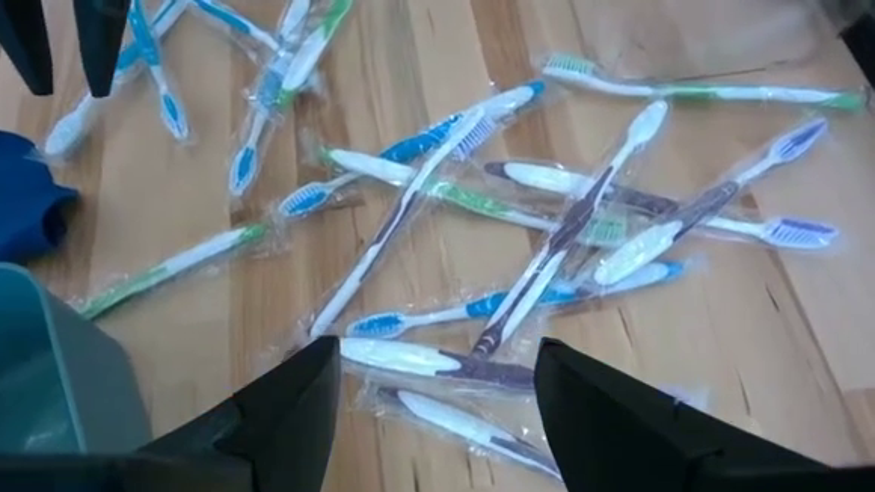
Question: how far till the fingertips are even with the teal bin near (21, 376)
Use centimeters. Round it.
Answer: Projected onto the approach axis, the distance from the fingertips to the teal bin near (21, 376) comes to 14 cm.

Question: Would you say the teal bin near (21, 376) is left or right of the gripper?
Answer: The side of the gripper that the teal bin near (21, 376) is on is the left.

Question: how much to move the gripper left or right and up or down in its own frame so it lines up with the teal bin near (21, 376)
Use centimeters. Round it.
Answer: To line the gripper up with the teal bin near (21, 376) in its own frame, it should move 22 cm left and 9 cm down.

